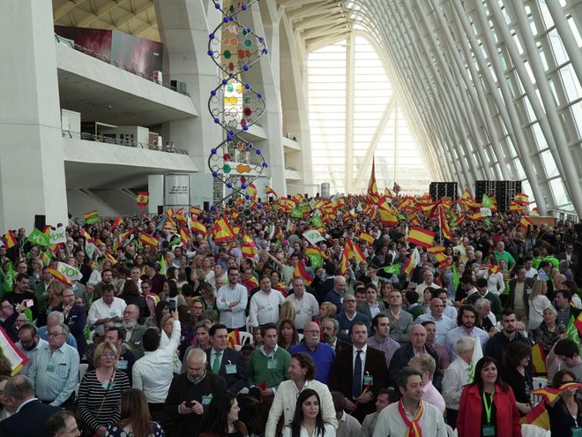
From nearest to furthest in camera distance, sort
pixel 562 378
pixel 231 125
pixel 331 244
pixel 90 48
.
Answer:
pixel 562 378 < pixel 331 244 < pixel 231 125 < pixel 90 48

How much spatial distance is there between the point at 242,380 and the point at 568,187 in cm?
1837

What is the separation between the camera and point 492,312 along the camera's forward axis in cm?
1122

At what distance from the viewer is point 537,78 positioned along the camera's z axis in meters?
22.6

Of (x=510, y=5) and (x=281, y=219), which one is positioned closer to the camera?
(x=510, y=5)

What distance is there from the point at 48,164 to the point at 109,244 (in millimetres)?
6526

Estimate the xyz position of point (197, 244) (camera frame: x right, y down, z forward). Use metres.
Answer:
(-2.23, 0.61, 21.01)

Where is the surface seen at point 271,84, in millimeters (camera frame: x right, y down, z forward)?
(-1396, -9435, 61765)

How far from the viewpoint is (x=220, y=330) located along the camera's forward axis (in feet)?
26.4

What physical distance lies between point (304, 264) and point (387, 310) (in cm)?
512

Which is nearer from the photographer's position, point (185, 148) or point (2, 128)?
point (2, 128)

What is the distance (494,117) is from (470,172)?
46.1 ft

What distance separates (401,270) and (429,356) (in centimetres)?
889

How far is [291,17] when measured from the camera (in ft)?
247

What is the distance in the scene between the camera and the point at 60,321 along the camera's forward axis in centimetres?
839

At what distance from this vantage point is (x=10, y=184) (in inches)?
1022

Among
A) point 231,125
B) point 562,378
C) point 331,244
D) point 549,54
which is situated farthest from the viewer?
point 231,125

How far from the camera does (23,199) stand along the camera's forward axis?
26183mm

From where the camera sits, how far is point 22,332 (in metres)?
8.16

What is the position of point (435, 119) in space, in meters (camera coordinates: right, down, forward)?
(9.52, -6.52, 57.82)

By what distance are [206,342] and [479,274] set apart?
7195 millimetres

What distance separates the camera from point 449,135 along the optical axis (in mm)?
52853
